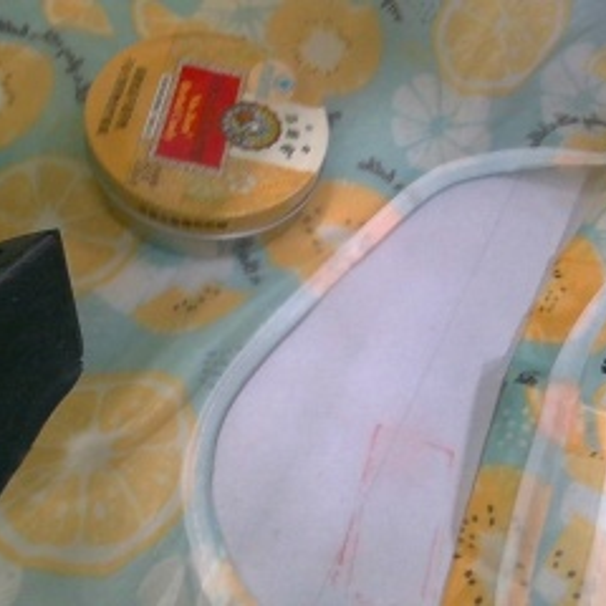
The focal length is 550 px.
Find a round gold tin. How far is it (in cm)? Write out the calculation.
Position in the image: (205, 150)
Opposite edges: (87, 142), (326, 142)
Apparent span = 326 - 87 = 239 px
Real span ≈ 6.8 cm
Depth = focal length * real span / apparent span = 550 * 6.8 / 239 = 15.6 cm
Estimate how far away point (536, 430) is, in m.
0.158
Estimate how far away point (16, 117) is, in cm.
17.0
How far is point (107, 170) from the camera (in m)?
0.149
